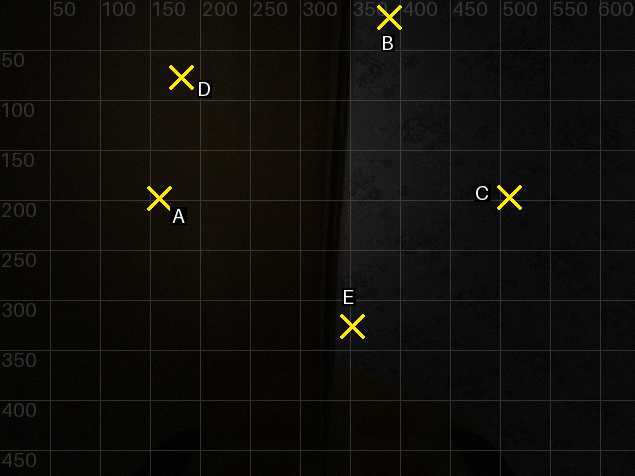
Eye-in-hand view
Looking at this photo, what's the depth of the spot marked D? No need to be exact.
9 centimetres
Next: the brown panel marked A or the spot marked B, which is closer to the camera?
The brown panel marked A
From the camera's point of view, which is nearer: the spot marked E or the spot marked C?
The spot marked C
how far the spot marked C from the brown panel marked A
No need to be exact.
33 centimetres
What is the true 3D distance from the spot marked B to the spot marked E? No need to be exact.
33 centimetres
